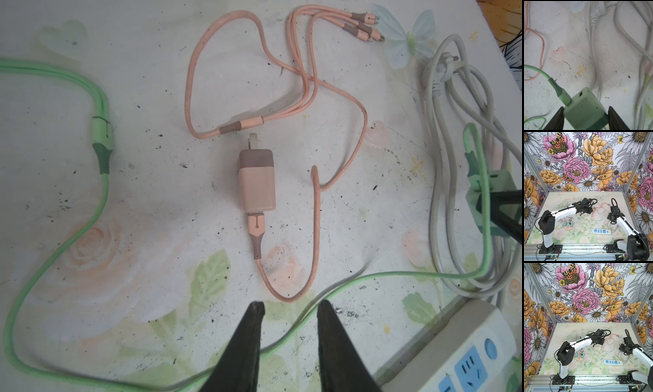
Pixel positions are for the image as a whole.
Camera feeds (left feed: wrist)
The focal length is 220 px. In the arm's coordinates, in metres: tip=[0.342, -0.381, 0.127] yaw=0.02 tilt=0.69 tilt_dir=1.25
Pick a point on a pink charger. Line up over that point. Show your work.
Pink charger: pixel (258, 184)
Where the gripper would land: (255, 272)
Offset right in the image ≈ -0.005 m
Offset up in the image ≈ 0.067 m
Image right, in the arm's axes = (cos(yaw), sin(yaw)) = (cos(0.02), sin(0.02)) = (1.000, 0.020)
Image up, in the arm's axes = (-sin(yaw), cos(yaw)) = (-0.020, 1.000)
Move = offset right · image right + offset up · image up = -0.005 · (1.000, 0.020) + 0.067 · (-0.020, 1.000) = (-0.006, 0.067) m
Goal = tip + move = (0.342, -0.381) + (-0.006, 0.067) = (0.336, -0.314) m
Length of the move = √((-0.006)² + 0.067²) = 0.067 m
Already lined up (within 0.02 m)? 0.067 ≥ 0.02, so no
